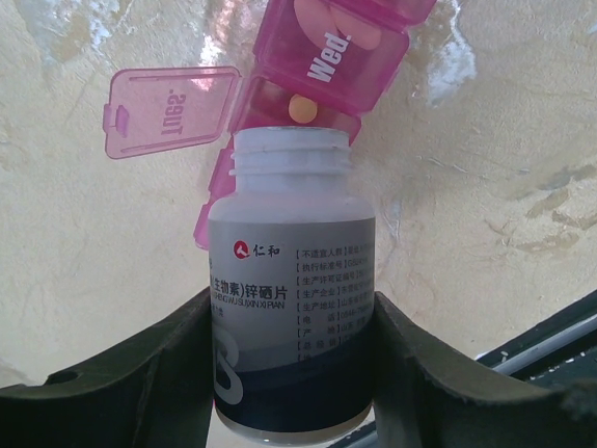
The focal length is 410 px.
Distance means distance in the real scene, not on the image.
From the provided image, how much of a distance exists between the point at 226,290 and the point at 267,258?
1.6 cm

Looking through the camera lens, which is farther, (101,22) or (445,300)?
(445,300)

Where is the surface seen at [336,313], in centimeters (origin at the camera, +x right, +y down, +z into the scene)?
(1.0, 2.4, 10.6)

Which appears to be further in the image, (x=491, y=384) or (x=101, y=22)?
(x=101, y=22)

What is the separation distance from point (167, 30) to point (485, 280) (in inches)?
7.20

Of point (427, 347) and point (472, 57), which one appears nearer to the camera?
point (427, 347)

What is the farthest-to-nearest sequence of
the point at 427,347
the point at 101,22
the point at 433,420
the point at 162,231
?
the point at 162,231
the point at 101,22
the point at 427,347
the point at 433,420

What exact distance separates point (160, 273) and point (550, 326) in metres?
0.230

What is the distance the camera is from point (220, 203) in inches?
4.37

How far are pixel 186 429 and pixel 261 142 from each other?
0.075 metres

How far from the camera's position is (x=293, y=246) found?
10.1cm

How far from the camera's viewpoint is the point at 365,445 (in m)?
0.404

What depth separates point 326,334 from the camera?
0.346 ft

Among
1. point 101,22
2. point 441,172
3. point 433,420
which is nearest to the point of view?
point 433,420

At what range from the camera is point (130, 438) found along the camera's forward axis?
72 mm

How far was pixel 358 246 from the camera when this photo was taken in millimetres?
110

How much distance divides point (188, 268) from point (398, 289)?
0.116 m

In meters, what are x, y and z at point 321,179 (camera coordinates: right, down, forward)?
(0.006, -0.012, 0.108)

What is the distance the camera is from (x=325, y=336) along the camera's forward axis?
105mm

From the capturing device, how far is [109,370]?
0.076 m

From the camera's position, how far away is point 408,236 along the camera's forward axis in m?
0.190

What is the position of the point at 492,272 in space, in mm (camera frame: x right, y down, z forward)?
(99, 25, 201)
